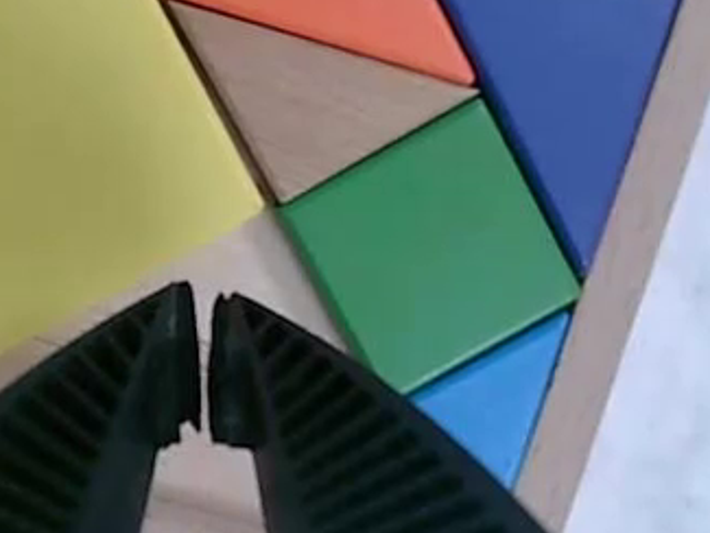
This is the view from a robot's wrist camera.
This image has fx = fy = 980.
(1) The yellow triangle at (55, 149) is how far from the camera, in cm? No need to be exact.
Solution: Around 15cm.
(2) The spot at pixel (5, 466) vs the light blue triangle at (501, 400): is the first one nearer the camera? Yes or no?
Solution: yes
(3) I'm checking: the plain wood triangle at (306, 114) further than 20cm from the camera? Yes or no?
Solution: no
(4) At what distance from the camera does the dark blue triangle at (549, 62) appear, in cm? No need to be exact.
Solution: About 16cm from the camera.
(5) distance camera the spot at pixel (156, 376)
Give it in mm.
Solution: The camera is 115mm from the spot at pixel (156, 376).
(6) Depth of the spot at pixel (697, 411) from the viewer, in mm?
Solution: Roughly 174mm.
